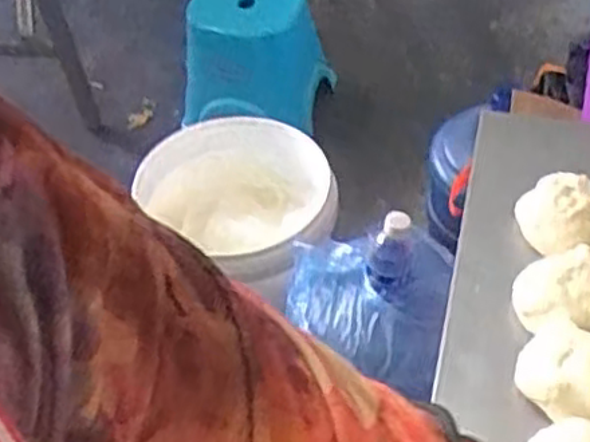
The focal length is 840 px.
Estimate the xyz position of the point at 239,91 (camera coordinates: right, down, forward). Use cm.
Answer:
(-11.2, -26.8, 179.7)

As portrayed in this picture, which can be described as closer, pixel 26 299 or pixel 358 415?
pixel 26 299

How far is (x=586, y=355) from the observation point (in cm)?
55.0

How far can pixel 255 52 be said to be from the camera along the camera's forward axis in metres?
1.714

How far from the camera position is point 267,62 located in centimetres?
172.4

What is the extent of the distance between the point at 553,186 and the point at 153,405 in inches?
19.62

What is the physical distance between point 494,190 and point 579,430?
237 mm

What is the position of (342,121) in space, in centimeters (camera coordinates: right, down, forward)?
(11.0, -22.5, 191.7)

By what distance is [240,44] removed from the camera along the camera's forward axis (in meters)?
1.718

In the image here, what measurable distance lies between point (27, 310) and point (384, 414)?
14.2 centimetres

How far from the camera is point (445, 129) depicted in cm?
139.5

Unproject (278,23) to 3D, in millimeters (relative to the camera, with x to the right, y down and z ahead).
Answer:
(-31, -405, 1771)

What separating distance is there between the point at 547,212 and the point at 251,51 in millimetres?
1155

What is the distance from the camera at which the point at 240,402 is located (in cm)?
24.1

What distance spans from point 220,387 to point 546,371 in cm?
35.9

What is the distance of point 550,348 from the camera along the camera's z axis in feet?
1.834

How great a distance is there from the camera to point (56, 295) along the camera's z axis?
197 millimetres

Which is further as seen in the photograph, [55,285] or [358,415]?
[358,415]

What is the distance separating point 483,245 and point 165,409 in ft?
1.574

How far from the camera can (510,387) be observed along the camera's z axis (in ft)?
1.859
